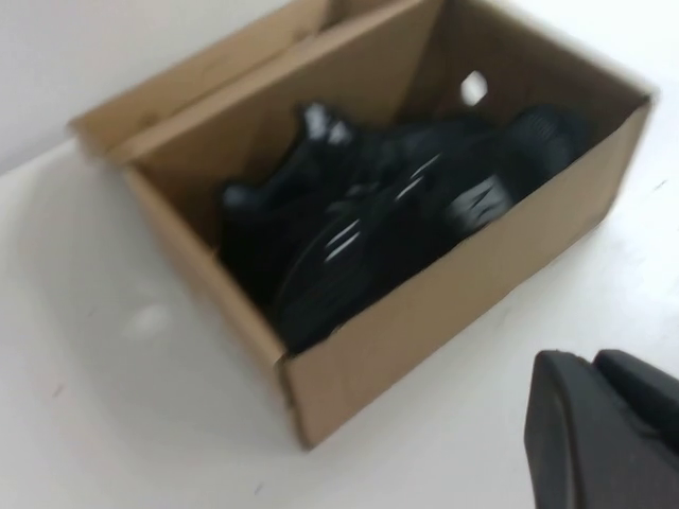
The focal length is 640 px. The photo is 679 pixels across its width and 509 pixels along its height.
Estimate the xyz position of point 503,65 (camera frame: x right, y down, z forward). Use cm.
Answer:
(14.1, -17.2, 54.7)

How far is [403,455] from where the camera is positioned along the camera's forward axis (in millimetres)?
448

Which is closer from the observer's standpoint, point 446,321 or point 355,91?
point 446,321

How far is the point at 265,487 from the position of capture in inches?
17.47

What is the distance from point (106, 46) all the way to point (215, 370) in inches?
14.73

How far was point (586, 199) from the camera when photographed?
1.583ft

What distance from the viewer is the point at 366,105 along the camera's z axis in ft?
1.915

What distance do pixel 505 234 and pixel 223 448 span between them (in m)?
0.248

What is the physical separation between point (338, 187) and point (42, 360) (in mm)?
278

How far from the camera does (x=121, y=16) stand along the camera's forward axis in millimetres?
652

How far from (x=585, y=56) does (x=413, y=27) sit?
0.151 m

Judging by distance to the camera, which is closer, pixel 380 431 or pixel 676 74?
pixel 380 431

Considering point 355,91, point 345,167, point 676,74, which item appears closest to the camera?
point 345,167

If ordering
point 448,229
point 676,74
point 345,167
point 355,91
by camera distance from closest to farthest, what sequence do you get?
point 448,229 < point 345,167 < point 355,91 < point 676,74

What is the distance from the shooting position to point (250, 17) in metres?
0.740

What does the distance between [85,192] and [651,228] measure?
0.522 m

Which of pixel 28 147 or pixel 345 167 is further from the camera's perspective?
pixel 28 147

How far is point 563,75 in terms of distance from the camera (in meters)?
0.497

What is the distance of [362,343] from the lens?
393 mm

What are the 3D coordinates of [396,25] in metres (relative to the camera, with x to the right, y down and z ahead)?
(0.051, -0.204, 0.544)

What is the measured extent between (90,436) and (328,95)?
1.082ft

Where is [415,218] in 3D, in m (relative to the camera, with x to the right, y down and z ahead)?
(0.055, -0.035, 0.446)

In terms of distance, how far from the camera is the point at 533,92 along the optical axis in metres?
0.533
